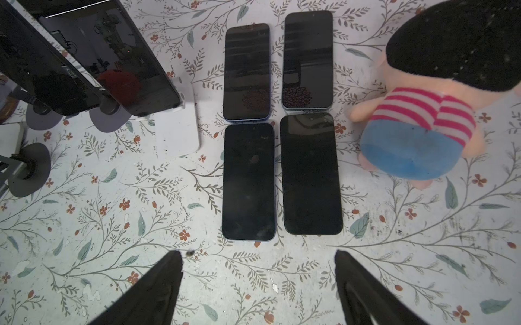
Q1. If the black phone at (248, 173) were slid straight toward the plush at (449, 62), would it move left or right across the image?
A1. right

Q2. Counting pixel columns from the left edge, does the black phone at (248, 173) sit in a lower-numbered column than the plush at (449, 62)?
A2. yes

